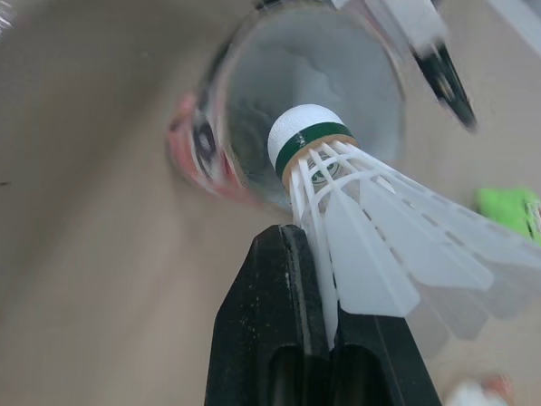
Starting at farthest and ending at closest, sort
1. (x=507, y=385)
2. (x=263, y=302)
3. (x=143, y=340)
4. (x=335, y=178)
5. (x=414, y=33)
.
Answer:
(x=507, y=385)
(x=143, y=340)
(x=414, y=33)
(x=335, y=178)
(x=263, y=302)

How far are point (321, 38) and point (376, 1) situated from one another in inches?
1.00

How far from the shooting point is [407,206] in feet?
0.256

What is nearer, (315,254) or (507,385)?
(315,254)

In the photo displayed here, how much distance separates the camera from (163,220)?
0.226 m

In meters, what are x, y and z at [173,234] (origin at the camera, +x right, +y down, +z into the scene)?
(-0.062, 0.020, 0.227)

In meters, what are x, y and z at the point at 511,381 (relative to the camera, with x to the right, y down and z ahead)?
(0.232, 0.173, 0.344)

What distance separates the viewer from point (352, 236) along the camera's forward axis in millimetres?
73

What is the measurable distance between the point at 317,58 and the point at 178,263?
151 millimetres

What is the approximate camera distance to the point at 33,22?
0.218 m

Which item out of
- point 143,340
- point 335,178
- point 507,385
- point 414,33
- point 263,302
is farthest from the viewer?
point 507,385

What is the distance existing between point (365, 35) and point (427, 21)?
0.021m

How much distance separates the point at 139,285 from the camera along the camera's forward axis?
20.9 centimetres

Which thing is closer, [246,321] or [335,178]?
[246,321]

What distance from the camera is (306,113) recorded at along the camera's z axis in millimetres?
111

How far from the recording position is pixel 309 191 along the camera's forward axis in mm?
90

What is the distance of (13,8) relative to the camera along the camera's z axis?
0.214 metres

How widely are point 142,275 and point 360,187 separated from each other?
16.6 centimetres

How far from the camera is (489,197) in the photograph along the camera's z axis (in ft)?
1.233

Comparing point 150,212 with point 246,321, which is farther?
point 150,212

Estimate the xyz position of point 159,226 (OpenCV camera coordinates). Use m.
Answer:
(-0.070, 0.015, 0.224)

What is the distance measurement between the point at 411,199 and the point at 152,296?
17.6 cm
